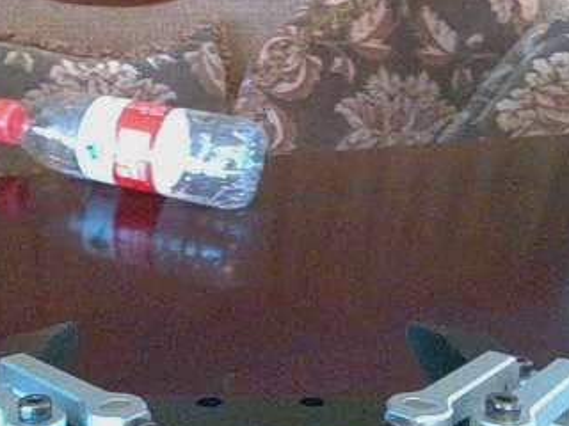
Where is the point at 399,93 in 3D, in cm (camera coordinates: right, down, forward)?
(24.9, -26.6, 156.4)

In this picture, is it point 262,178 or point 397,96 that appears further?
point 397,96

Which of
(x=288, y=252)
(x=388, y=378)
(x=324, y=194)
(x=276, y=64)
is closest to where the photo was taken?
(x=388, y=378)

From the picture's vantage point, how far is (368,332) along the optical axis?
396 millimetres

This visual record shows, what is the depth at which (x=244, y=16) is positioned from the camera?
162.7cm

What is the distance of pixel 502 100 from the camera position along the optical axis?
4.530ft

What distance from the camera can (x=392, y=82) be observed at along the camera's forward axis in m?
1.55

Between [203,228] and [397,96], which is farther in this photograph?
[397,96]

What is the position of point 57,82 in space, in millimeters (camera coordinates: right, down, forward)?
(-452, -261, 1346)

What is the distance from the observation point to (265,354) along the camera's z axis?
373 millimetres

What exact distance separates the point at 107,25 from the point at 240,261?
4.117 feet

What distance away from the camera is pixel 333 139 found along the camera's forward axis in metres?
1.49

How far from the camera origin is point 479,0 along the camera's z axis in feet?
5.17

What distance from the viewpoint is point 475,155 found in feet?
1.97

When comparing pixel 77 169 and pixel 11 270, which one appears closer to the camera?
pixel 11 270

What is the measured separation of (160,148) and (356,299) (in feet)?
0.52

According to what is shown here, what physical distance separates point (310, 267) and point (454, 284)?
8.8 centimetres

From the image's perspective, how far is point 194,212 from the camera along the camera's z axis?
0.48 metres

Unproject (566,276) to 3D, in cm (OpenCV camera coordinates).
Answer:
(17.6, 3.9, 46.5)

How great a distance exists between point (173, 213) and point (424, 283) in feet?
0.55

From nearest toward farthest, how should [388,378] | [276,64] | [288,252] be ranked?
[388,378] → [288,252] → [276,64]

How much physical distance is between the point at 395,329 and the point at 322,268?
63 mm

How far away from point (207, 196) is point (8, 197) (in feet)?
0.45
